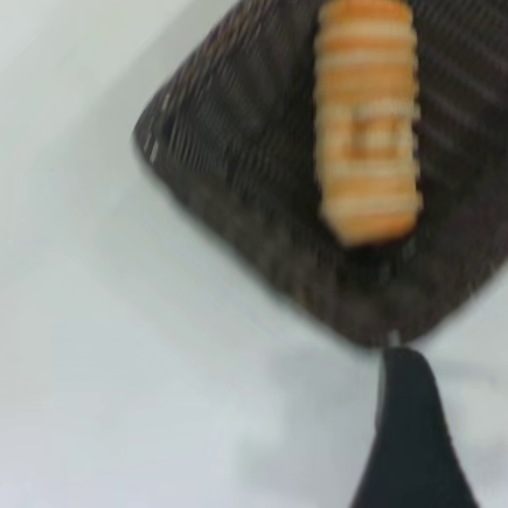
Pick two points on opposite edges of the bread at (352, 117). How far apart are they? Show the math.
Physical size: about 6.1 cm
Edge pixels: (315, 119), (418, 116)
Apparent size = sqrt((418 - 315)^2 + (119 - 116)^2) = 103 px
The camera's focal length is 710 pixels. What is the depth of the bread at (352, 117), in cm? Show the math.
Depth = focal length * physical size / apparent size = 710 * 6.1 / 103 = 42.0 cm
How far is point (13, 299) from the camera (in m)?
0.474
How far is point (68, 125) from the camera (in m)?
0.491
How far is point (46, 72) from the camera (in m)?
0.498
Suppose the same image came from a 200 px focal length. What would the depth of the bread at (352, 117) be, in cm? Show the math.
Depth = focal length * physical size / apparent size = 200 * 6.1 / 103 = 11.8 cm
